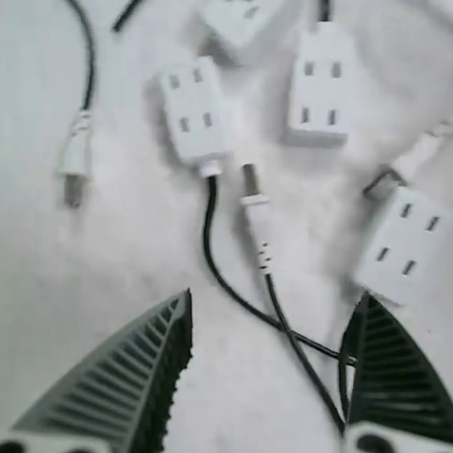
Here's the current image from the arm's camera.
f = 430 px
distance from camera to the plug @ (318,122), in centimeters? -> 17.7 cm
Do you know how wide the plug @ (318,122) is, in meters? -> 0.025 m
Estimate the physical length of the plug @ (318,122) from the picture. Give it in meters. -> 0.052 m
